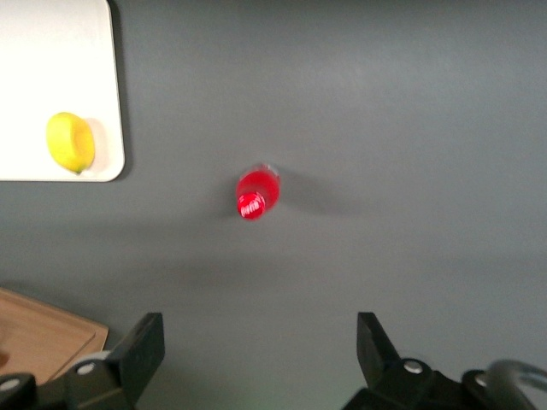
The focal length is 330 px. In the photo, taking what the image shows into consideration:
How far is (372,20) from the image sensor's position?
44.3 cm

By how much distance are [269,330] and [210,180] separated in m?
0.263

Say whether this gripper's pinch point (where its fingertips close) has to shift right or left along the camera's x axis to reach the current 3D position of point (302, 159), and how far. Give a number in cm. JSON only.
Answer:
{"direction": "right", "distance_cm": 4.7}

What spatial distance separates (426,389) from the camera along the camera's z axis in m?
0.086

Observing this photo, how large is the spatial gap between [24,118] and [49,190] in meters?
0.108

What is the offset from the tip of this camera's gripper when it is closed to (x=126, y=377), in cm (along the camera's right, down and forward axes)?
(-4.1, 0.4, -4.6)

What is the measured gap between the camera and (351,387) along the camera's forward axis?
564 mm

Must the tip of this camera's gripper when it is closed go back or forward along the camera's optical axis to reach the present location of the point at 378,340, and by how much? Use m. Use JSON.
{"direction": "back", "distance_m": 0.044}

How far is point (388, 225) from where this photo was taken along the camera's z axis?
503mm

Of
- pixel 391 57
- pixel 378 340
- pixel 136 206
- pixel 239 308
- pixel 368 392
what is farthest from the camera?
pixel 239 308

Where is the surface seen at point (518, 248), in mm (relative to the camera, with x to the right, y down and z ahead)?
(375, 68, 508)

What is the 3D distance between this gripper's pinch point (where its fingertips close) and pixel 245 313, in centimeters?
40.3

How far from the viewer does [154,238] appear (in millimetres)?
511

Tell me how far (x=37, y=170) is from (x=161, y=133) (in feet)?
0.655

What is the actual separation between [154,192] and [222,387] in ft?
1.165

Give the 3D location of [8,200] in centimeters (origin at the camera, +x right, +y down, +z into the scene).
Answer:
(-41.4, -0.8, 50.1)

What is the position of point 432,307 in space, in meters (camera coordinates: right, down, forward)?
(0.252, 0.167, 0.531)

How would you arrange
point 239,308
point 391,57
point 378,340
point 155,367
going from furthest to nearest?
point 239,308, point 391,57, point 155,367, point 378,340

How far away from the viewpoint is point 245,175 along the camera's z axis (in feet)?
1.461

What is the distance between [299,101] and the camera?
1.529ft

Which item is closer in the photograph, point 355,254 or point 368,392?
point 368,392

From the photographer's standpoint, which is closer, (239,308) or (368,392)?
(368,392)

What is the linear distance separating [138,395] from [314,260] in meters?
0.412

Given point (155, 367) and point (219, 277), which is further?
point (219, 277)

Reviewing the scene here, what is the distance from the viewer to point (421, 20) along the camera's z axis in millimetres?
442

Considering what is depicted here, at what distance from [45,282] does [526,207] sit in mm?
764

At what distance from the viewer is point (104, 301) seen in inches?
21.09
